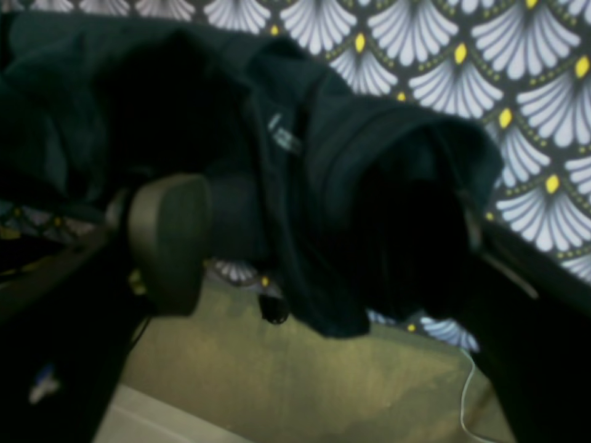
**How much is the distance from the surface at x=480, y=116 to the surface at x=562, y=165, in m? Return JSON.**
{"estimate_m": 0.034}

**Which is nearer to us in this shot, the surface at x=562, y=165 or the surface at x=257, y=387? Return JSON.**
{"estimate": "surface at x=562, y=165"}

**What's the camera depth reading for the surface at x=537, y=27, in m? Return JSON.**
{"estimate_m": 0.113}

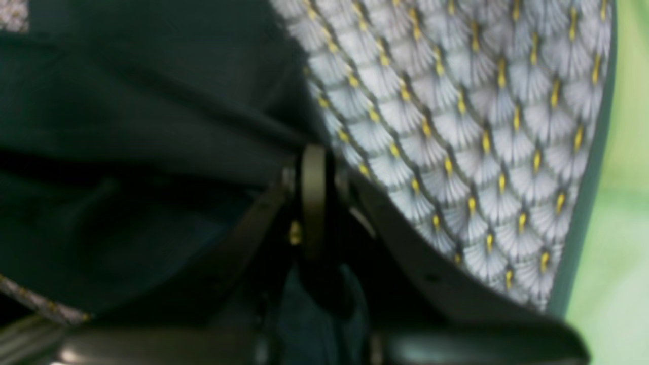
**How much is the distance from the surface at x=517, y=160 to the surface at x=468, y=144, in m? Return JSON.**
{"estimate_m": 0.035}

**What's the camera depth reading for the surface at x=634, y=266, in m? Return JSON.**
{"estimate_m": 0.192}

